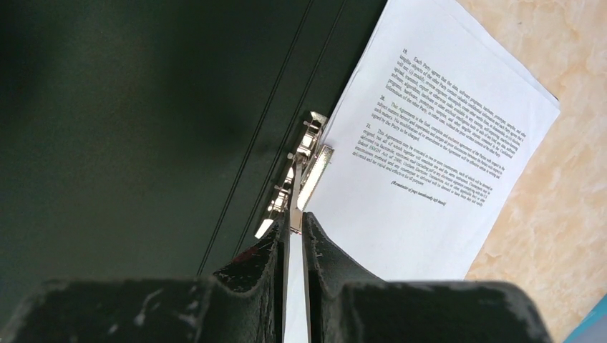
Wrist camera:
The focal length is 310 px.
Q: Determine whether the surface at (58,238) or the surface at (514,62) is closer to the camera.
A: the surface at (58,238)
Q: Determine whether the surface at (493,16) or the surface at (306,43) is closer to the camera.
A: the surface at (306,43)
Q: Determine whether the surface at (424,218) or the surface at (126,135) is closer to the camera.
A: the surface at (126,135)
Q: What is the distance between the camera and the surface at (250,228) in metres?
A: 0.224 m
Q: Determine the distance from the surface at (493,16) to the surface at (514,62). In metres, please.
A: 0.047 m
